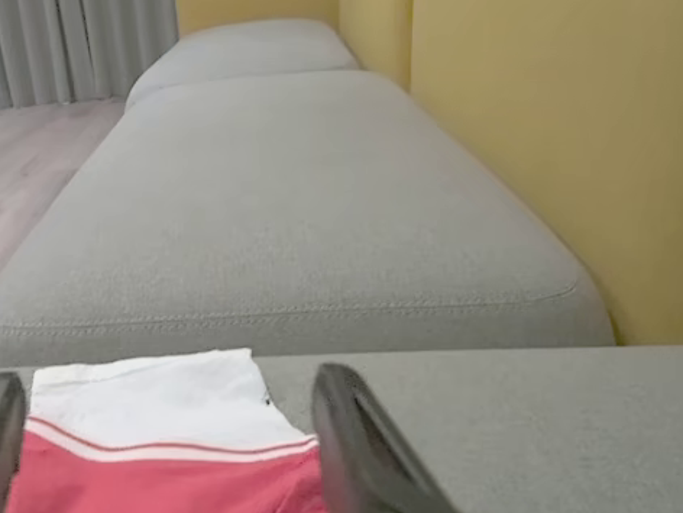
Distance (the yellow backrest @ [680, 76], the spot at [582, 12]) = 18.9 cm
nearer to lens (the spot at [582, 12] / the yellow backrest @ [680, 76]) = The yellow backrest @ [680, 76]
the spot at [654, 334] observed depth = 63.1 cm
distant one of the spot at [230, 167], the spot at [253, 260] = The spot at [230, 167]
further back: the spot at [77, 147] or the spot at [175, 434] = The spot at [77, 147]
